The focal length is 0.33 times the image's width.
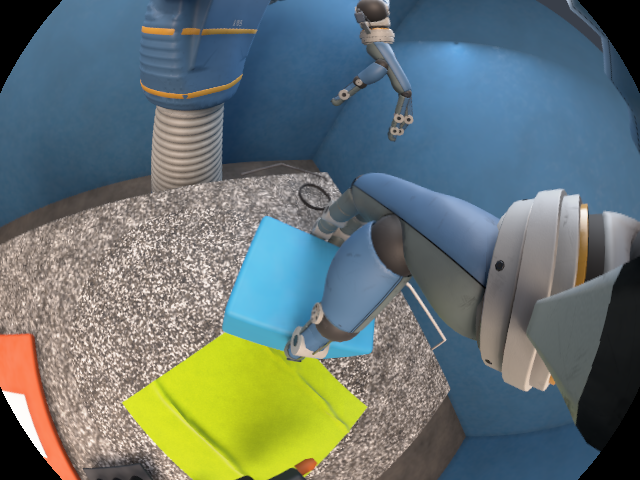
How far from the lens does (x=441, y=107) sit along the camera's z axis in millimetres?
1087

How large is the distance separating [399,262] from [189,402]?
50.6 centimetres

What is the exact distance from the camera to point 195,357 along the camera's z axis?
1.191ft

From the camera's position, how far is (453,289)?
7.1 cm

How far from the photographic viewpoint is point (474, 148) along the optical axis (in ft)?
3.318

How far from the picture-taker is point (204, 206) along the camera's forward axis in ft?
1.850

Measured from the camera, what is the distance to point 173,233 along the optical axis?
1.573ft

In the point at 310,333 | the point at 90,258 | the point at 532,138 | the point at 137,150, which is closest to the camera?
the point at 310,333

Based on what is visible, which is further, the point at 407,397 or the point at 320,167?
the point at 320,167

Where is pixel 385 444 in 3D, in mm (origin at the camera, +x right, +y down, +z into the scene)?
(196, 612, 402)

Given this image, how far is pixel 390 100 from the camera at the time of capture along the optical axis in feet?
4.485

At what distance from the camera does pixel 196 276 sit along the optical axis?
1.508 feet

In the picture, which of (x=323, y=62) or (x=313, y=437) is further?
(x=323, y=62)

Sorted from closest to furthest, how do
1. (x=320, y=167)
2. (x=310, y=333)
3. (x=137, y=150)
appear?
(x=310, y=333) < (x=137, y=150) < (x=320, y=167)

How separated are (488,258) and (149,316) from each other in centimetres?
56.6

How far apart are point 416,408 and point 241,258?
0.748m

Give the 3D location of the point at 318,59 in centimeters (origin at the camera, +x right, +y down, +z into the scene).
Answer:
(-1.1, -133.3, 117.0)

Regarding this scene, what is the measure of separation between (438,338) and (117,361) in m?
2.011

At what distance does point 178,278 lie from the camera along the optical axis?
1.424 feet

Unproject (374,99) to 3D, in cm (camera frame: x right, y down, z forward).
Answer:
(45.8, -118.0, 147.2)

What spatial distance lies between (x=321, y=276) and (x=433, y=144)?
1.435 meters

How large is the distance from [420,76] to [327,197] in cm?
129.4
